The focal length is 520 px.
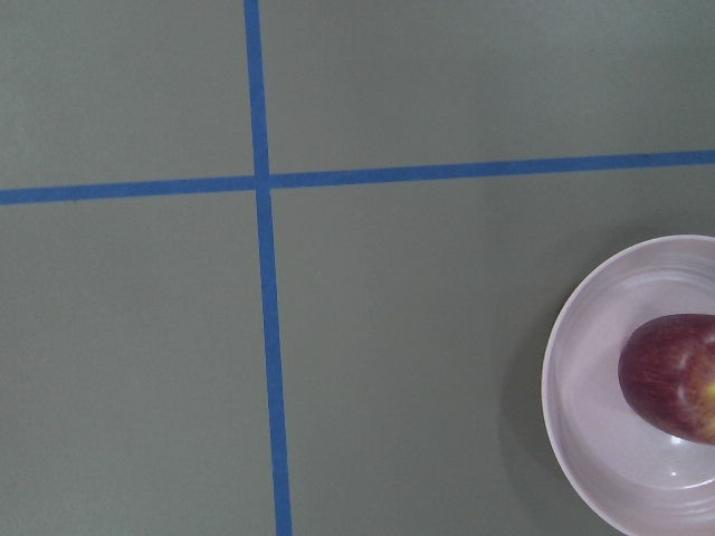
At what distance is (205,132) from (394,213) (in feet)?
0.452

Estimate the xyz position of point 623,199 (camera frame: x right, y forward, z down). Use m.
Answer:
(0.184, 0.357, -0.049)

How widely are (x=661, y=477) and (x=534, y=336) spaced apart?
123 mm

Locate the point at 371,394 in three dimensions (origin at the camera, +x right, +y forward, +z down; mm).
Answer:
(9, 343, 82)

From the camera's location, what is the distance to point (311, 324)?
0.344 meters

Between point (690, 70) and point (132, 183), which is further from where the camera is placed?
point (690, 70)

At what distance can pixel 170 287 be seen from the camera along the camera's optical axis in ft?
1.115

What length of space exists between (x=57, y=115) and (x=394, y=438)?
1.012 feet

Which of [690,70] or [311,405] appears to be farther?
[690,70]

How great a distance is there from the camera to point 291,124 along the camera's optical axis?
349 millimetres

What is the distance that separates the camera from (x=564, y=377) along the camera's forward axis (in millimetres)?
342

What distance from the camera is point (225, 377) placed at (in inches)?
13.34

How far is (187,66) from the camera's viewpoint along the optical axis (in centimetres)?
34.7

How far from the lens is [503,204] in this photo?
1.159 feet

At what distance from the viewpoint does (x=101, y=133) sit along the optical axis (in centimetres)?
34.2

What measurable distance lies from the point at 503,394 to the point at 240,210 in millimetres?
214

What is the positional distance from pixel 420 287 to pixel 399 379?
63 millimetres

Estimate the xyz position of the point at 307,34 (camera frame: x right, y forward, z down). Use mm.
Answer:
(-34, 352, -161)

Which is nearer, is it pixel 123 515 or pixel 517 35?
pixel 123 515

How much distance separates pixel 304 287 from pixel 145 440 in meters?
0.142

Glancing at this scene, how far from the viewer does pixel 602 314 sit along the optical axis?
34.4 cm
